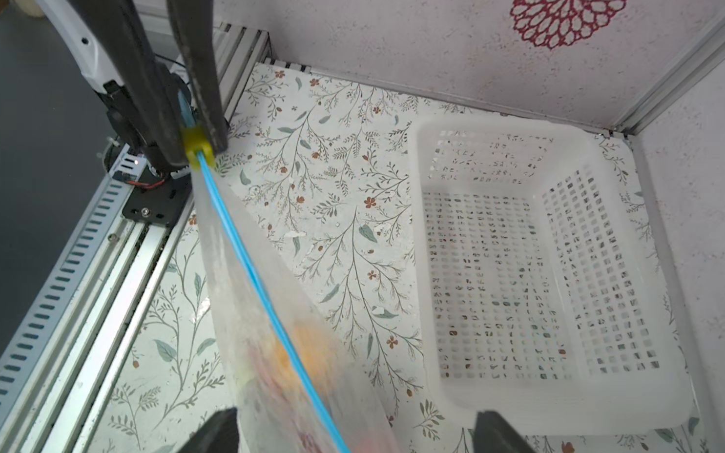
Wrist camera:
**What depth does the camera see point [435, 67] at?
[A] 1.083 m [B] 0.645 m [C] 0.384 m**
B

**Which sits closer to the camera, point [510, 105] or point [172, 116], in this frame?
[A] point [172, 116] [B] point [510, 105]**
A

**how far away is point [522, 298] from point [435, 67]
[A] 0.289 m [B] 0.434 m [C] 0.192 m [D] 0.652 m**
B

